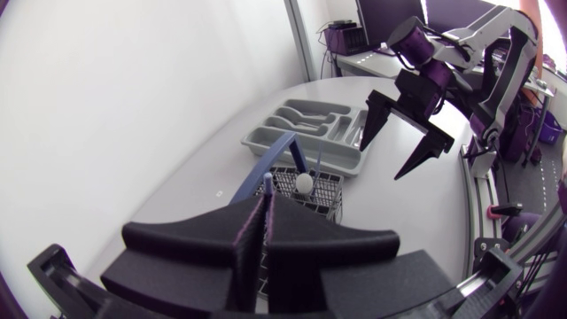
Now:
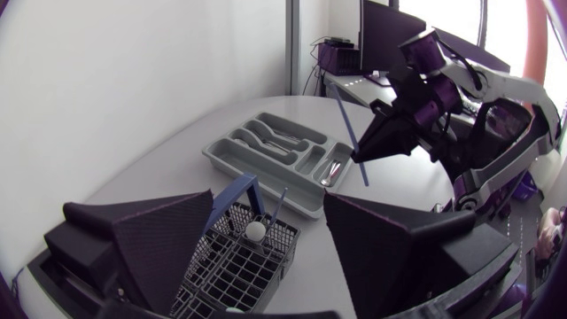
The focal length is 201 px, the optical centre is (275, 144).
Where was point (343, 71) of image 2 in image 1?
[352, 50]
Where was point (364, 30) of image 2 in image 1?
[362, 7]
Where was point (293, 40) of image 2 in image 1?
[299, 30]
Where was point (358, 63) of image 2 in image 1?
[364, 39]
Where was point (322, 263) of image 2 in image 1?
[368, 214]
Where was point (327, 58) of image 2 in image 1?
[335, 42]
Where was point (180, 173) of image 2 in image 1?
[224, 166]
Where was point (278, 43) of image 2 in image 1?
[287, 38]
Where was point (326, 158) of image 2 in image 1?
[353, 125]
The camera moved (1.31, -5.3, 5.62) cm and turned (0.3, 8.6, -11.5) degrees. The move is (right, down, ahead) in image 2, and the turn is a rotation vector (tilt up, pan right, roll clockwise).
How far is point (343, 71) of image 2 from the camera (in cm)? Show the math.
Same point in image 1: (352, 50)
Lens distortion: too large to triangulate
Depth by eye: about 126.1 cm
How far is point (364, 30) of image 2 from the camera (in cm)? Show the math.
Same point in image 1: (362, 7)
Lens distortion: too large to triangulate
Depth by eye: about 93.8 cm
